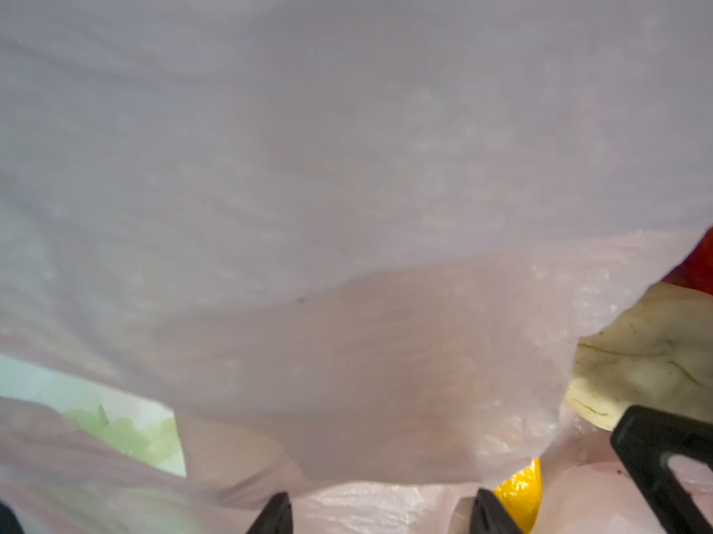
camera range to the spot at pixel column 94, row 440: 0.170 m
the spot at pixel column 263, row 250 distance to camera: 0.180 m
camera depth of the spot at pixel column 576, row 483: 0.175 m
the spot at pixel column 26, row 116 depth value: 0.174 m
distance between the spot at pixel column 263, row 250 and the spot at pixel column 26, row 116: 0.111 m
the spot at pixel column 293, row 35 depth: 0.183 m
